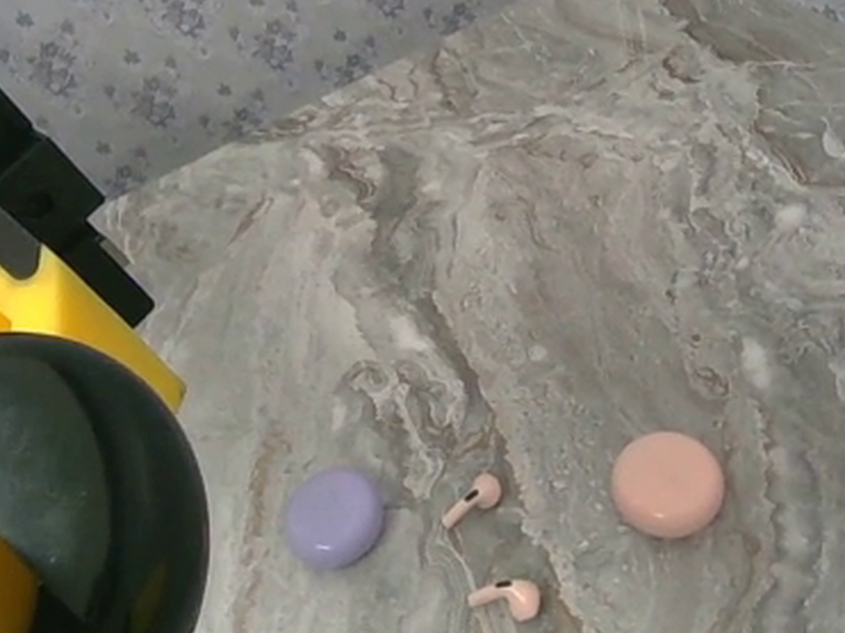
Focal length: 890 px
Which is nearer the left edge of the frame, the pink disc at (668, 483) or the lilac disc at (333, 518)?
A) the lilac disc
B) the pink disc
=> A) the lilac disc
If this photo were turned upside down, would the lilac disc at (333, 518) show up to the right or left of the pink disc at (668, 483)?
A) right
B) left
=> A) right
